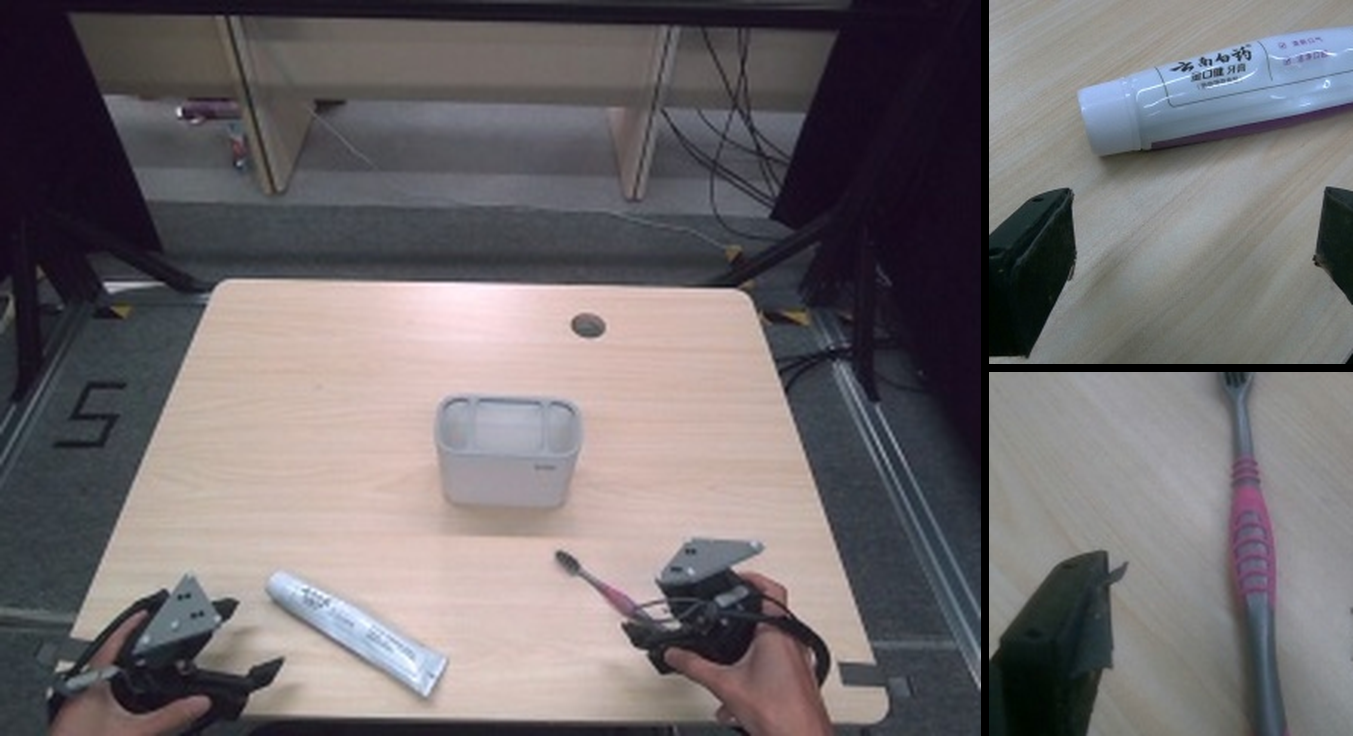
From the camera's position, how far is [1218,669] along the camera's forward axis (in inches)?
5.75

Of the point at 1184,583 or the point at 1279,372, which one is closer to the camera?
the point at 1184,583

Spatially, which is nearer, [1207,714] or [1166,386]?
[1207,714]

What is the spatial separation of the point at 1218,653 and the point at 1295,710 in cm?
2.8

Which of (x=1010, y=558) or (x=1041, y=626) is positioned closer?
(x=1041, y=626)

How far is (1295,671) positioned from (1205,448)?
0.08 meters

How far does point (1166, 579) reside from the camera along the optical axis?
0.506ft

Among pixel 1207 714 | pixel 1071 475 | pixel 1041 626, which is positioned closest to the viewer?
pixel 1041 626

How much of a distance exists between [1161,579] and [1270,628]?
0.04 meters

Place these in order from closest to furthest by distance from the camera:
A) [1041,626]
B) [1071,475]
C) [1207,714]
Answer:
1. [1041,626]
2. [1207,714]
3. [1071,475]

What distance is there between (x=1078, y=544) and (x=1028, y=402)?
2.21 inches

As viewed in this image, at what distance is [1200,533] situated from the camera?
158 mm

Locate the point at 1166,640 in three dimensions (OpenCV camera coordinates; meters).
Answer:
(-0.001, 0.026, 0.149)

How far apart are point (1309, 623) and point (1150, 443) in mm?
79

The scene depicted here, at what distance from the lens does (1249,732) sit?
0.462 ft

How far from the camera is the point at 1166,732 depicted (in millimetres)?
142

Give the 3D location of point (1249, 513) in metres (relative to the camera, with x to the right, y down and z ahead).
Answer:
(0.025, -0.013, 0.152)

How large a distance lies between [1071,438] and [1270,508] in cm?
7.1

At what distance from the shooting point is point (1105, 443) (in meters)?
0.17

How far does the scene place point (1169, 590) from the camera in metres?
0.15

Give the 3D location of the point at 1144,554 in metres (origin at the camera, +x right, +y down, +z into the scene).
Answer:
(-0.008, 0.000, 0.157)

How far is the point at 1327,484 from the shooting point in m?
0.16

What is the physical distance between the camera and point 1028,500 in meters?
0.16
